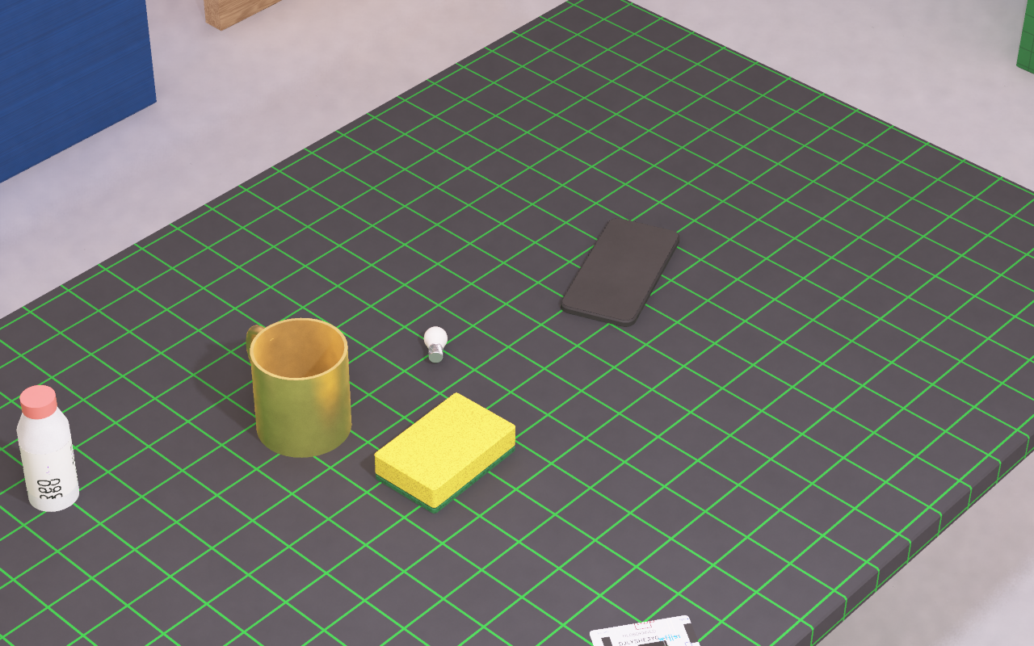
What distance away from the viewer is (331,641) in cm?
186.1

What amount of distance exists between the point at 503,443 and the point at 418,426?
0.079 m

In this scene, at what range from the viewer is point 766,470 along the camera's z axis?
79.82 inches

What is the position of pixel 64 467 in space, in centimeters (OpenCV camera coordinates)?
(-39.4, 12.6, 195.5)

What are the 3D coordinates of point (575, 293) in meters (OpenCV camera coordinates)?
(0.058, -0.029, 2.212)

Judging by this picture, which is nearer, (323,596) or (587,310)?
(323,596)

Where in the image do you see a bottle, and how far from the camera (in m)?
(46, 450), 1.933 m

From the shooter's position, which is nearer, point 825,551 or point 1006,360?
point 825,551

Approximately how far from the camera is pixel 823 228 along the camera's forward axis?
7.591ft

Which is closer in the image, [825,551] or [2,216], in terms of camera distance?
[825,551]

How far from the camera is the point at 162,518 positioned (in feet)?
6.473

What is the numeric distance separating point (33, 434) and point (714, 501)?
23.54 inches

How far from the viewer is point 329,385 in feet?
6.546

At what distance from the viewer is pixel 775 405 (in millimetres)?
2097

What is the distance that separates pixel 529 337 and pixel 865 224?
15.57 inches

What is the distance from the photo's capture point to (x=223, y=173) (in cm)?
356.9

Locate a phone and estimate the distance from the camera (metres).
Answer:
(620,272), 2.239 metres

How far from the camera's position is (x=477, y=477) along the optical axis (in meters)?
2.009

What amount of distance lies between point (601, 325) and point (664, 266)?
0.360ft
